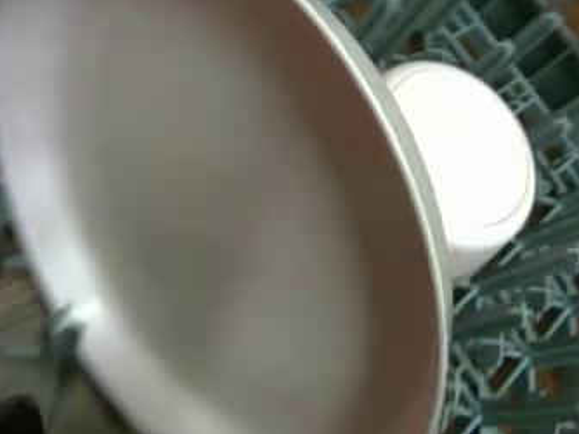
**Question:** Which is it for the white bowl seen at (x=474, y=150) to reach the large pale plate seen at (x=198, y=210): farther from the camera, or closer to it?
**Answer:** Closer.

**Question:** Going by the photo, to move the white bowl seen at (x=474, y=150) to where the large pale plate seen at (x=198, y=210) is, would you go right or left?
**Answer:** Left.

